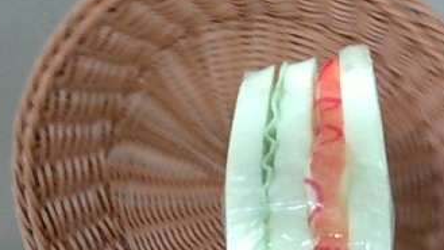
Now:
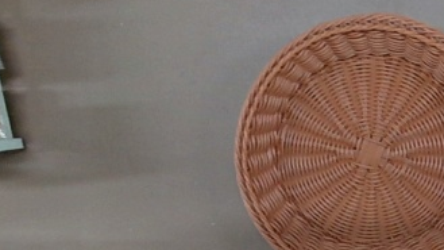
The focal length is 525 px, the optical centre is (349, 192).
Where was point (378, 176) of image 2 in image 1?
hidden
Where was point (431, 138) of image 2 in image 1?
hidden
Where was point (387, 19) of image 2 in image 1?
out of view
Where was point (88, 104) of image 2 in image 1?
out of view
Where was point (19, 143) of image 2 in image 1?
out of view
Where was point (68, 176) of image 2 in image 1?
out of view
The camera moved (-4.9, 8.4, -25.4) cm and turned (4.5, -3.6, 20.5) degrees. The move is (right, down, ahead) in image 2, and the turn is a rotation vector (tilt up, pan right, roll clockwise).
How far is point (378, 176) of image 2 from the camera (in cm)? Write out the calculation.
Match in image 1: hidden, so can't triangulate
Estimated depth ~ 60.2 cm
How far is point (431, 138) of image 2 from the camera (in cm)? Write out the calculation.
Match in image 1: hidden, so can't triangulate
Estimated depth ~ 58.9 cm
